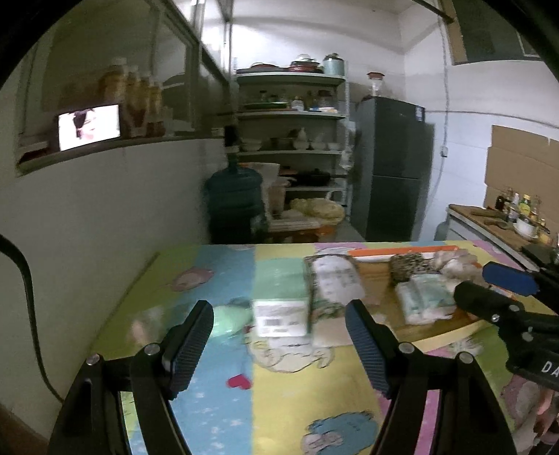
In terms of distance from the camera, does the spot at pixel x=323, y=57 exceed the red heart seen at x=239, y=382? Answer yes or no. Yes
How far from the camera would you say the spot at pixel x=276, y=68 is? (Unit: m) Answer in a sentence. Measured from the camera, the spot at pixel x=276, y=68 is 1.618 meters away.
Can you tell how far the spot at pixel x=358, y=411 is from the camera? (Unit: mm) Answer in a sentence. The spot at pixel x=358, y=411 sits 157 millimeters from the camera.
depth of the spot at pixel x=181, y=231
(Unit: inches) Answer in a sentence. In this image, the depth of the spot at pixel x=181, y=231 is roughly 26.7 inches.
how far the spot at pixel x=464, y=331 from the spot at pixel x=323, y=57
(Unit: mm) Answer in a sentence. The distance from the spot at pixel x=464, y=331 to the spot at pixel x=323, y=57 is 2561 millimeters.
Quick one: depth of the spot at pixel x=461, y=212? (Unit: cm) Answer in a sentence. The estimated depth of the spot at pixel x=461, y=212 from the camera is 97.1 centimeters.
